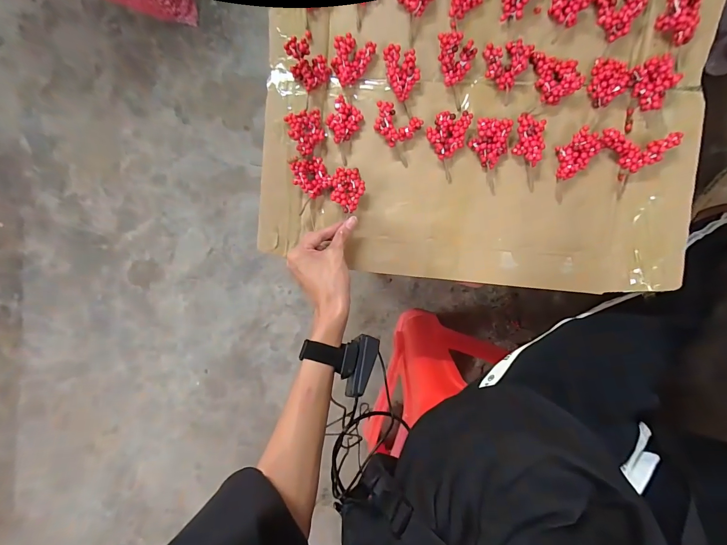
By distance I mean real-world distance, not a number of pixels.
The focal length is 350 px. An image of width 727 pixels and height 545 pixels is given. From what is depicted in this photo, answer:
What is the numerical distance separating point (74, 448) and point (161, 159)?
3.073 feet

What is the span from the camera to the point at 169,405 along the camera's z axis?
103.8 centimetres

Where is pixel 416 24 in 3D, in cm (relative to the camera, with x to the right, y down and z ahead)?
(7.1, -33.0, 46.1)

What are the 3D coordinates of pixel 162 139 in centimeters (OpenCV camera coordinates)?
(-58.6, -38.8, 101.5)

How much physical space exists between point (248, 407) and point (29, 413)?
2.380ft

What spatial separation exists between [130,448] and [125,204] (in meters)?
0.739

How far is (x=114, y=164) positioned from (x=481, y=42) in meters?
1.108

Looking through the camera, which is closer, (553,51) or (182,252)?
(553,51)

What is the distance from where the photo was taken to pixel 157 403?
104.1 cm

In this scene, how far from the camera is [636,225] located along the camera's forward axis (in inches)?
17.53

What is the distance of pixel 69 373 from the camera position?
3.615 ft

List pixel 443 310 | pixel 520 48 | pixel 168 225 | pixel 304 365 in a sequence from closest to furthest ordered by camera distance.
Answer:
pixel 304 365, pixel 520 48, pixel 443 310, pixel 168 225

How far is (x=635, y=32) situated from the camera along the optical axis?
43.3 centimetres

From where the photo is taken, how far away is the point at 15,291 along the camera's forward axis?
1103 mm

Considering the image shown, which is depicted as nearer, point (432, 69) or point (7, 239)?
point (432, 69)

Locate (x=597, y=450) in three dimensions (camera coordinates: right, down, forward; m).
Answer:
(0.232, 0.177, 0.344)

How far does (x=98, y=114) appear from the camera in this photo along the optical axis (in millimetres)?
1049

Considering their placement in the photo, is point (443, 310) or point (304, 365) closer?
point (304, 365)

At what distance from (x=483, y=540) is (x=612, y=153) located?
1.520ft

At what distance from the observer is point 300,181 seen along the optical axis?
480 millimetres

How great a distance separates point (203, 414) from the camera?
1037mm

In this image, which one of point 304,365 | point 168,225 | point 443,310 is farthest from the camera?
point 168,225

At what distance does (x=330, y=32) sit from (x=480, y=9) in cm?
19.8
